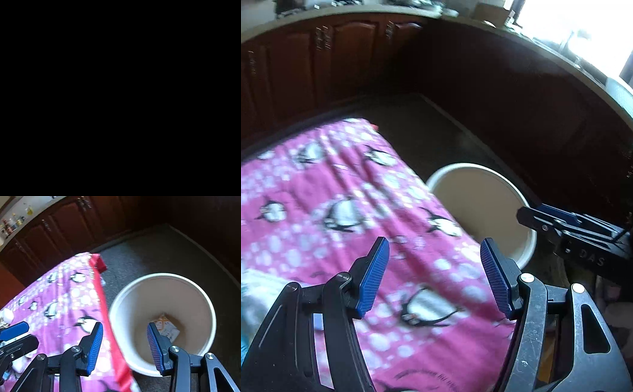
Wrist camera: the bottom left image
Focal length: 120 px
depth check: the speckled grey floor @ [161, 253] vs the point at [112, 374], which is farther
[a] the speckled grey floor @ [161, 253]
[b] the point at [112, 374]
a
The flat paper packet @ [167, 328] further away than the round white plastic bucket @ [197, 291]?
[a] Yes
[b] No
a
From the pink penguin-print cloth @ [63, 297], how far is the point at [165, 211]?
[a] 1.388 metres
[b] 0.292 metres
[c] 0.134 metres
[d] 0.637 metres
a
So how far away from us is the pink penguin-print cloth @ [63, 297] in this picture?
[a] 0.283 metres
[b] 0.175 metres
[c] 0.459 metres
a
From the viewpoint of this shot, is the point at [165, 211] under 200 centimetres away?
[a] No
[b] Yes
b
